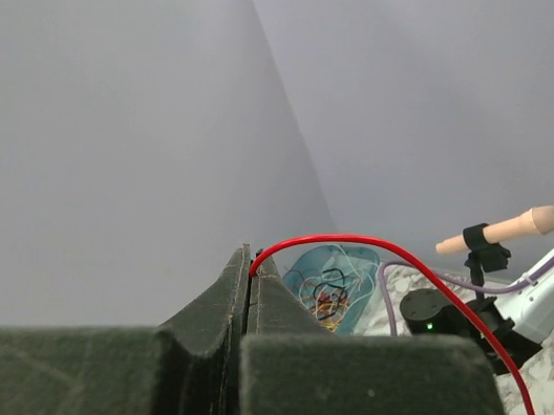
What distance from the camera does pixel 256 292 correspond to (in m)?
0.10

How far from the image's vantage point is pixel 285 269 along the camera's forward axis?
117.4cm

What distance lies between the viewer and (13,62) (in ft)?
2.21

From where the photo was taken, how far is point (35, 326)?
28.58 inches

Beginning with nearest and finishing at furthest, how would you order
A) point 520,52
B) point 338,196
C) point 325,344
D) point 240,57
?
1. point 325,344
2. point 520,52
3. point 240,57
4. point 338,196

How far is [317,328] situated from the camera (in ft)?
0.27

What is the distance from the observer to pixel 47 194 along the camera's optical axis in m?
0.73

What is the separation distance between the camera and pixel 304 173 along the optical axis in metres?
1.21

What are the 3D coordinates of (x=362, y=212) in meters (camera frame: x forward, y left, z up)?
(1.215, -0.251, -0.014)

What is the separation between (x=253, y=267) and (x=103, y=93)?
30.47 inches

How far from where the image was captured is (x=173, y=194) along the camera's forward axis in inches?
35.77

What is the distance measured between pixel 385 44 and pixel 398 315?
0.63 m

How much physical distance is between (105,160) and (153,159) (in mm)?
104

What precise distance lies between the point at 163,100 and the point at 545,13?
0.72 m

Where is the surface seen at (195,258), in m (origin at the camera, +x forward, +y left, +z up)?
(0.961, 0.191, -0.119)

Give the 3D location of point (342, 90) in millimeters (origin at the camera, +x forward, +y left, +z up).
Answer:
(1011, -161, 288)

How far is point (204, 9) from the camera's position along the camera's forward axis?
3.049 ft

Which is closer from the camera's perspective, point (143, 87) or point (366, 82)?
point (143, 87)

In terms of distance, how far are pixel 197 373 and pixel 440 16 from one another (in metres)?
0.89

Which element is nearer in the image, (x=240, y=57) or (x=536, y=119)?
(x=536, y=119)

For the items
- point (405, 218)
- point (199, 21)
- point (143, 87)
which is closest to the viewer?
point (143, 87)

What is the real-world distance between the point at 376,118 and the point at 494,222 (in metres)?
0.37

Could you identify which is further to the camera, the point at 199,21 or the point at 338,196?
the point at 338,196
